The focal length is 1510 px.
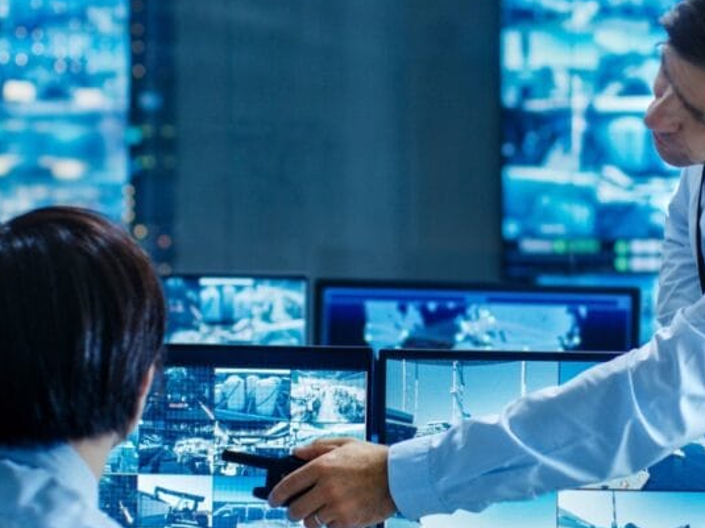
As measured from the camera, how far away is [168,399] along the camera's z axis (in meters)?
1.72

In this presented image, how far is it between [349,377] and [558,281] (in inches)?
145

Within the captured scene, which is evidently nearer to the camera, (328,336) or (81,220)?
(81,220)

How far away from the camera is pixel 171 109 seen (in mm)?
5414

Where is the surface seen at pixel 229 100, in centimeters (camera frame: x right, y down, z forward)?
(-42, -57, 531)

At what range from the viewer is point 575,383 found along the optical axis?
64.2 inches

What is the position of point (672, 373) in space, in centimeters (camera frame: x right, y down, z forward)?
(35, 12, 162)

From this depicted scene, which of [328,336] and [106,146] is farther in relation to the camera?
[106,146]

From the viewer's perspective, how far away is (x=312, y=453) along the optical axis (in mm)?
1648

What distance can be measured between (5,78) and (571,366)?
156 inches

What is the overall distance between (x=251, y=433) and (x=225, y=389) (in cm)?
6

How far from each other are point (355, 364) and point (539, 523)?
27 centimetres

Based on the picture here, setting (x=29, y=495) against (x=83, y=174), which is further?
(x=83, y=174)

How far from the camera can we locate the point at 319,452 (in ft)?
5.41

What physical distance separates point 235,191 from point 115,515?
3.64 metres

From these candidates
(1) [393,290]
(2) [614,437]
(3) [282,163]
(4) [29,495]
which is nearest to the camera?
(4) [29,495]

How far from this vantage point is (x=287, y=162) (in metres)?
5.26

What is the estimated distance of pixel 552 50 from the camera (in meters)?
5.27

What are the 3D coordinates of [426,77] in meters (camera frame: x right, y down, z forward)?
(0.26, -0.67, 5.37)

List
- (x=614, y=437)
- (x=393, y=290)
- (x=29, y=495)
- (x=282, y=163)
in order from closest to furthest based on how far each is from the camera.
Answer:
(x=29, y=495)
(x=614, y=437)
(x=393, y=290)
(x=282, y=163)

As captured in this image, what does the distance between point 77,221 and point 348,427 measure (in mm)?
570

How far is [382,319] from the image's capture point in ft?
9.37

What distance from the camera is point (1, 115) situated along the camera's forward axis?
5.27 metres
